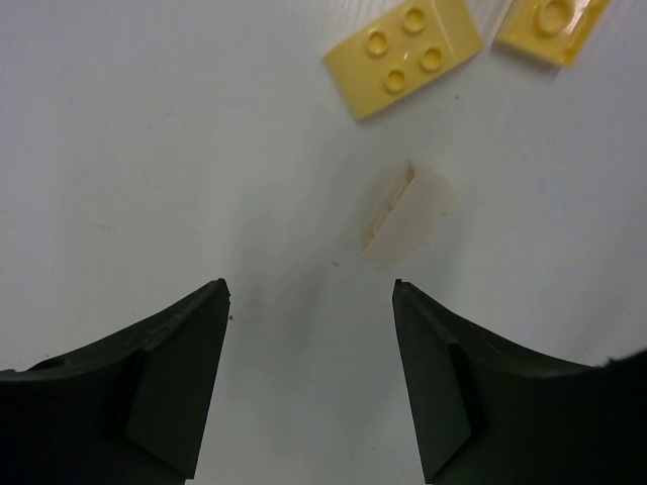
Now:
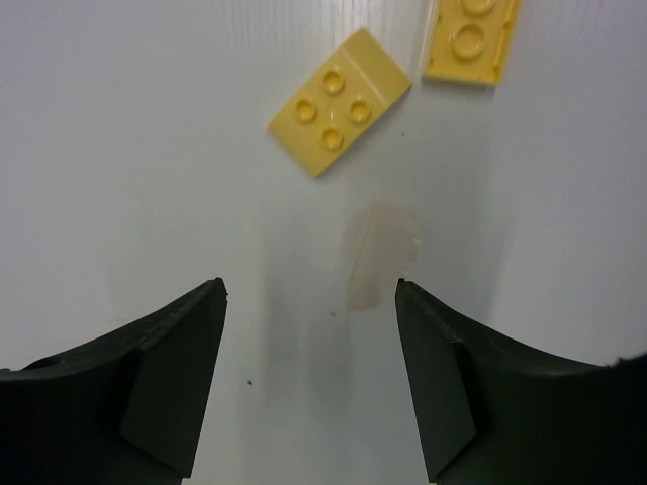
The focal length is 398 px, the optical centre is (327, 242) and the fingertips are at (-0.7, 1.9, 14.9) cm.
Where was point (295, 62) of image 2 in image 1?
out of view
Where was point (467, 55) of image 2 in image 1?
[547, 29]
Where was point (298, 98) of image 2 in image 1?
[374, 28]
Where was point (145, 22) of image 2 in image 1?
out of view
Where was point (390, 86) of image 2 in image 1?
[463, 42]
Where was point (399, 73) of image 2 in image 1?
[474, 31]
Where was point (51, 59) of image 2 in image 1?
out of view
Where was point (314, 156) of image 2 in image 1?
[371, 95]
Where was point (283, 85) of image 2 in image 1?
[353, 13]
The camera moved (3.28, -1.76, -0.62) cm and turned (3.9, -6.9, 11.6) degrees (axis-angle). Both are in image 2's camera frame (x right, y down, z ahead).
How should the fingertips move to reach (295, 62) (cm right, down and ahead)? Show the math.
Same point in image 1: out of view, so can't triangulate
Depth ~ 17.8 cm
Right of the camera ~ -1.4 cm
Down from the camera ~ -8.2 cm
From the fingertips = (right, down, depth) - fingertips = (-1.4, -8.2, 17.8) - (-0.7, 1.9, 14.9) = (-0.7, -10.1, 2.9) cm
If I closed now, would that point be between the fingertips? no
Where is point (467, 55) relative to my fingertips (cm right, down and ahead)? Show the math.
Same point in image 1: (547, 29)
Lens distortion: small
Without the rotation = (547, 29) rotated by (-3.9, 6.9, -11.6) degrees = (556, 4)
Disparity in x = 556 - 467 = 89 px
Pixels from centre = 556 - 327 = 229 px
Depth = (focal length * move right - pixels from centre * move ahead) / disparity = (398 * 3.28 - 229 * (-0.62)) / 89 = (1305.44 - (-141.98)) / 89 = 1447.42 / 89 = 16.3 cm
Right of the camera ~ 5.8 cm
Down from the camera ~ -7.8 cm
From the fingertips = (right, down, depth) - fingertips = (5.8, -7.8, 16.3) - (-0.7, 1.9, 14.9) = (6.5, -9.7, 1.4) cm
If I closed now, would that point be between the fingertips? no
